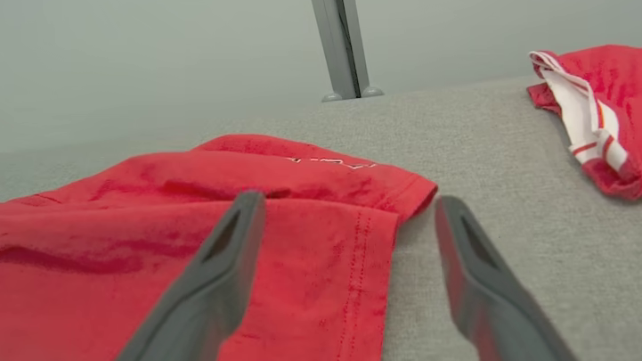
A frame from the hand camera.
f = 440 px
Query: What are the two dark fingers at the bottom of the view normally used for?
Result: Gripping and picking things up
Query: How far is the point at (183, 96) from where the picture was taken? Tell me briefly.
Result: The point at (183, 96) lies at roughly 0.801 m from the camera.
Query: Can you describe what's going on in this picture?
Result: Two dark gripper fingers are reaching toward a piece of red fabric with stitched edges, lying on a grey surface. Another bundle of red cloth with a white band sits at the upper right. Behind them are a pale, plain background and a grey metal post.
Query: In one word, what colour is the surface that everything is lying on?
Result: Grey
